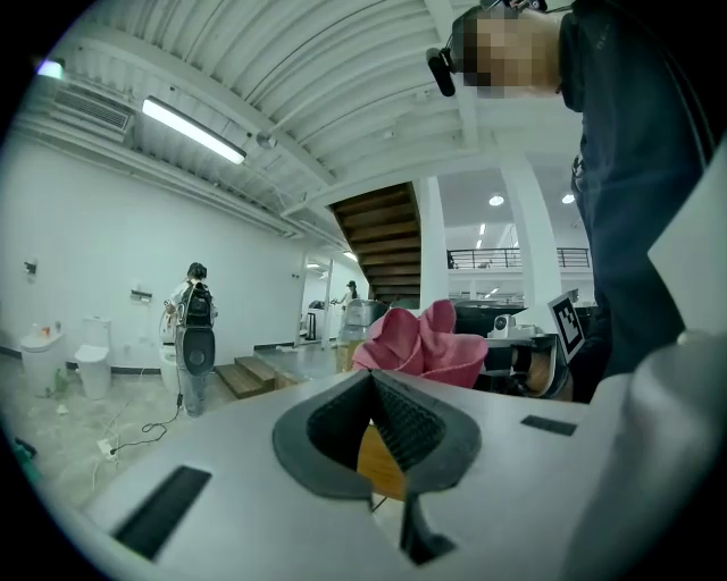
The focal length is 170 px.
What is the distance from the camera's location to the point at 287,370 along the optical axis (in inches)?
87.29

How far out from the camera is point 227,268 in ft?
7.759

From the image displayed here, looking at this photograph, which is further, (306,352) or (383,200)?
(306,352)

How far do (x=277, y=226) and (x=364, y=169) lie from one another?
192.2 cm

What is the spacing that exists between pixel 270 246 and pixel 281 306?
1.234 metres

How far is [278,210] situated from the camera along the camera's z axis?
2.873 m

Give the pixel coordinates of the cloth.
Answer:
(422,340)

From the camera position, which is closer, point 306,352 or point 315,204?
point 315,204

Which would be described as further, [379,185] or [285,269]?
[285,269]

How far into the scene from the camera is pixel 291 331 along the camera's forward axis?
11.471ft

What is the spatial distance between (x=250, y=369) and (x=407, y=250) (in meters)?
3.130

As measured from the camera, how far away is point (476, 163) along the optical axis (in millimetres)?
1352

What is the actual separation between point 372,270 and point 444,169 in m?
2.253

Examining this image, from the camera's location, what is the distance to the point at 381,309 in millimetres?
2931

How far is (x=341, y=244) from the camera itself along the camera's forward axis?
382.5cm

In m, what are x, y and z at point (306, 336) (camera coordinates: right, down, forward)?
(-1.720, 1.447, 4.556)

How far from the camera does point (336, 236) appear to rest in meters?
3.636

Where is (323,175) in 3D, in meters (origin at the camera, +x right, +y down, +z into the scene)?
(-0.569, -1.418, 1.951)
